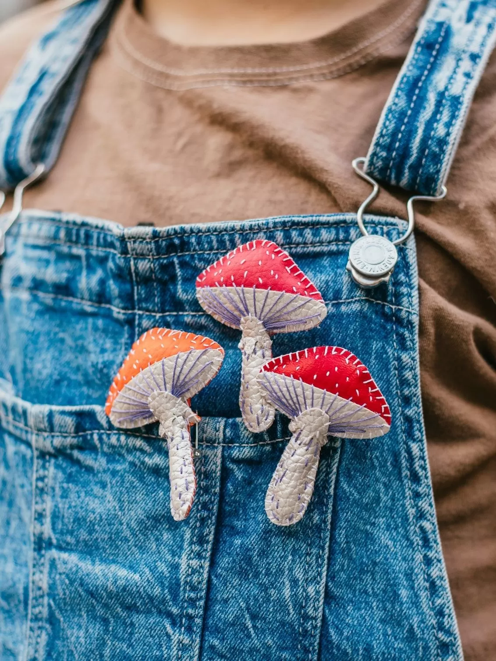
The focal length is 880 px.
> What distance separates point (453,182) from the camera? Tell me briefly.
Close to 40.9 cm.
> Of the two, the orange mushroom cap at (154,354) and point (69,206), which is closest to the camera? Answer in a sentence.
The orange mushroom cap at (154,354) is the nearer one.
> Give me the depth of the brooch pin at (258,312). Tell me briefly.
Looks like 37.5 cm.
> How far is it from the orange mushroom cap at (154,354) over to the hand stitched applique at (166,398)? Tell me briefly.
1.9 cm or so.
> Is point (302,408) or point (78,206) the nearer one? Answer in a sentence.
Point (302,408) is nearer the lens.
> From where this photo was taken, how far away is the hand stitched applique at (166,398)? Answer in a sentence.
The hand stitched applique at (166,398) sits about 37.6 cm away.
